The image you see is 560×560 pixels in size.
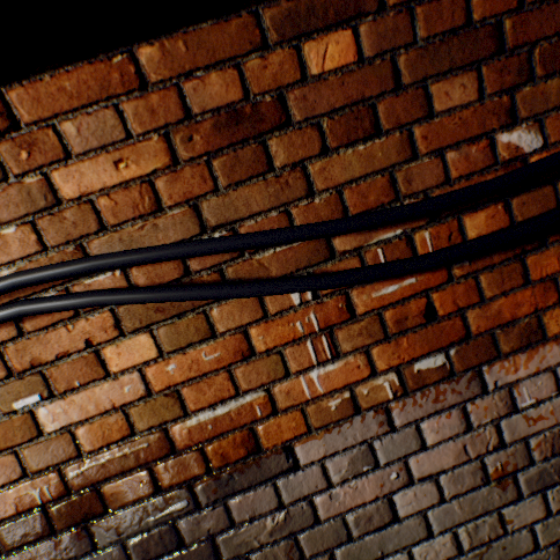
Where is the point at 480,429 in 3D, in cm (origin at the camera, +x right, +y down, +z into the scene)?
(63, 47, 110)

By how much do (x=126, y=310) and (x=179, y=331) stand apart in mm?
152

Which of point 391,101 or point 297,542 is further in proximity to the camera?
point 297,542

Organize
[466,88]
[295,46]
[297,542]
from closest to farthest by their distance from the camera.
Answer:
[295,46] → [466,88] → [297,542]

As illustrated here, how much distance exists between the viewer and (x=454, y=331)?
1088mm

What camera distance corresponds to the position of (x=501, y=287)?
1087 mm

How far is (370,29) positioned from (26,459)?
4.88ft

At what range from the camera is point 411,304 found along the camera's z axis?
3.54 ft

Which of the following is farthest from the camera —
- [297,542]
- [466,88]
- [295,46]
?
[297,542]

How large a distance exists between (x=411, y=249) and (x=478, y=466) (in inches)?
28.3

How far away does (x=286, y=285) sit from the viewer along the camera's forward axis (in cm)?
97

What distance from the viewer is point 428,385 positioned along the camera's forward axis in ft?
3.58

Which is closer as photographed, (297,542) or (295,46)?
(295,46)

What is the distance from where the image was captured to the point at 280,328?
3.51 ft

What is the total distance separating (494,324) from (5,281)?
1351 millimetres

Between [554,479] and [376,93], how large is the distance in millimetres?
1305

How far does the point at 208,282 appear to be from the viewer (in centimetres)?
105

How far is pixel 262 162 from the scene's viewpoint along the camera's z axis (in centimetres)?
101

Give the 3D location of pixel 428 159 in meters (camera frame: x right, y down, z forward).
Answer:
(0.43, -0.34, 1.05)

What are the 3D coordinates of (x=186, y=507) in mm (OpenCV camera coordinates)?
(-272, 673, 1082)

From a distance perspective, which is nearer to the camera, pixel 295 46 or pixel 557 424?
pixel 295 46

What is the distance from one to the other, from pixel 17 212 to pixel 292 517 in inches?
44.7

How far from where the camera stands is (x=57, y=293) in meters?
1.03
